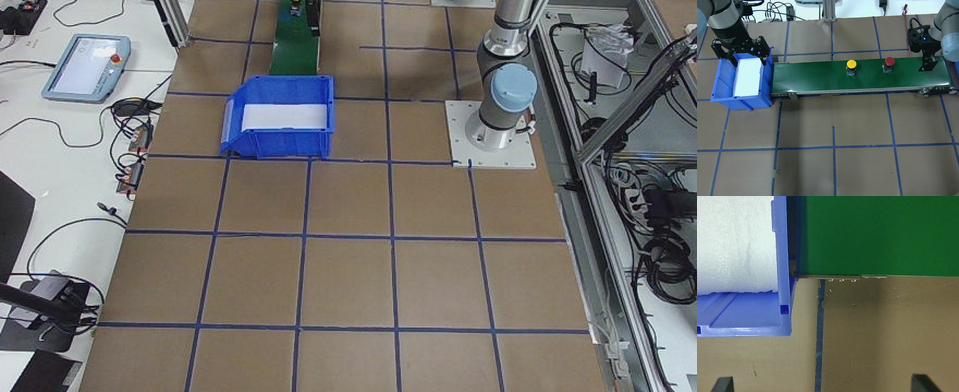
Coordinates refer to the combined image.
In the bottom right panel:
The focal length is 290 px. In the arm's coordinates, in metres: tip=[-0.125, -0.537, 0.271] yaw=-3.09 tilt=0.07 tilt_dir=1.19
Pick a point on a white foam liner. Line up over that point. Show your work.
White foam liner: pixel (715, 210)
Where the gripper would land: (812, 284)
Error right in the picture ≈ -0.127 m
Error up in the picture ≈ 0.110 m
Picture right, in the arm's axes = (cos(yaw), sin(yaw)) = (cos(-3.09), sin(-3.09)) = (-0.999, -0.052)
Picture up, in the arm's axes = (-sin(yaw), cos(yaw)) = (0.052, -0.999)
Move = error right · picture right + error up · picture up = -0.127 · (-0.999, -0.052) + 0.110 · (0.052, -0.999) = (0.133, -0.103) m
New position = tip + move = (-0.125, -0.537) + (0.133, -0.103) = (0.008, -0.640) m
Distance to move = √(0.133² + (-0.103)²) = 0.168 m
Lined up before moving (within 0.02 m)? 0.168 ≥ 0.02, so no
